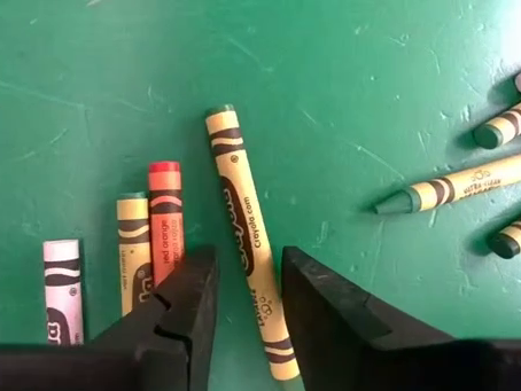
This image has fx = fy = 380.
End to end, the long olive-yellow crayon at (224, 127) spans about 7.6 cm.
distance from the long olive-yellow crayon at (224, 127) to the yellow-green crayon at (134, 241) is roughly 3.7 cm
